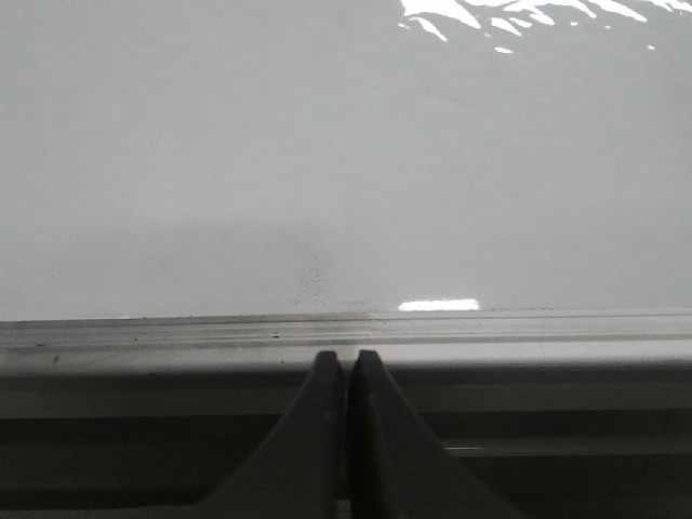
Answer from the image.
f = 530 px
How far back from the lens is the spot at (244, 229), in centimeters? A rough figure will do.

Roughly 19 centimetres.

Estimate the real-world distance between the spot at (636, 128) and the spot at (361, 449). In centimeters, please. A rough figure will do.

Roughly 16 centimetres.

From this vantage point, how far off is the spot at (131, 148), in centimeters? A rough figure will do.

Roughly 20 centimetres.

